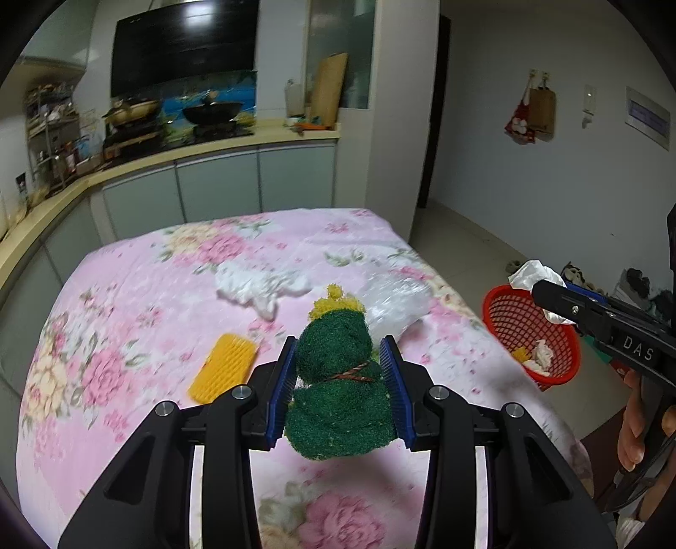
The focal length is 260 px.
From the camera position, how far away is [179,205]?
942 mm

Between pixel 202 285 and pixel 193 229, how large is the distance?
0.540 feet

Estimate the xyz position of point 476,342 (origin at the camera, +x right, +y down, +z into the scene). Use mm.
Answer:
(162, 72, 267)

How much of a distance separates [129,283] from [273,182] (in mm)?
916

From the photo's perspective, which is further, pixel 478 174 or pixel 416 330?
pixel 478 174

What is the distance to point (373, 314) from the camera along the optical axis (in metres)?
0.240

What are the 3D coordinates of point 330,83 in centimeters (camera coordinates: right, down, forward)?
(-3.1, -92.9, 97.3)

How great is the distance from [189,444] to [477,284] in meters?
1.718

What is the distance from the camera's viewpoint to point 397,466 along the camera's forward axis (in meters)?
0.167

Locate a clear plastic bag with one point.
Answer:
[397, 302]

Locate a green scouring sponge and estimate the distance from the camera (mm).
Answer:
[336, 380], 90 mm

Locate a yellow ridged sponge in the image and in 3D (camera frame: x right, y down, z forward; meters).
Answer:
[224, 372], at (-0.103, 0.084, 0.213)

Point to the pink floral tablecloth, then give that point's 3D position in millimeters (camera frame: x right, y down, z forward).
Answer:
(140, 304), at (-271, 33, 282)

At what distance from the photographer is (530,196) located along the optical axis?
4.912ft

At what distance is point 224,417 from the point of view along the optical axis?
61 mm

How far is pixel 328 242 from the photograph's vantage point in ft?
1.379

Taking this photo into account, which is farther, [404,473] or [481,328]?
[481,328]

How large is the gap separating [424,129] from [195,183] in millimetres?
1017

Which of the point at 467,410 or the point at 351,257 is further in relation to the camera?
the point at 351,257

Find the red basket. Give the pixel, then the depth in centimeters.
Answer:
(513, 315), 41.1 centimeters

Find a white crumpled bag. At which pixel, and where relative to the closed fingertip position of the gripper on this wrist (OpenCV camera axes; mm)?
(258, 289), offset (-87, -24, 150)

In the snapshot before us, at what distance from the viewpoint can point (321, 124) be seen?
111.1cm

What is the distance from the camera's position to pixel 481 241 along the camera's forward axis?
196.2 centimetres
